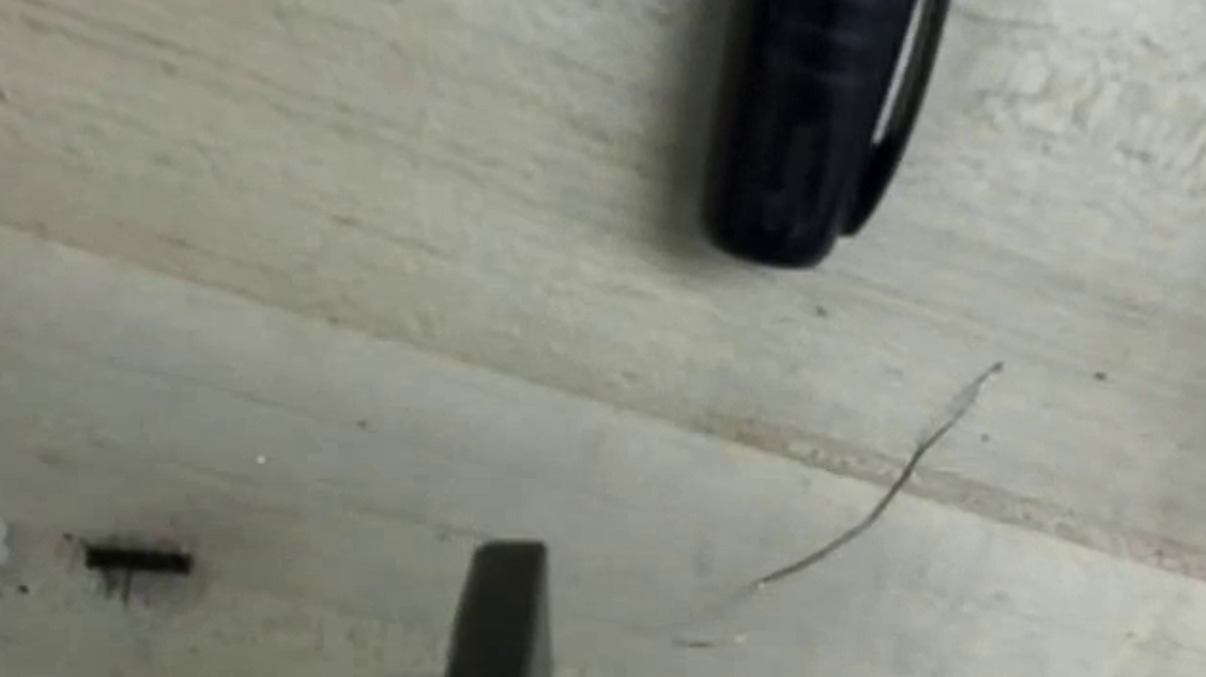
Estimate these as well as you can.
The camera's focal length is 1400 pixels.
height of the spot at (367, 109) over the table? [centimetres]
0 centimeters.
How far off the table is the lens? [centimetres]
19 centimeters.
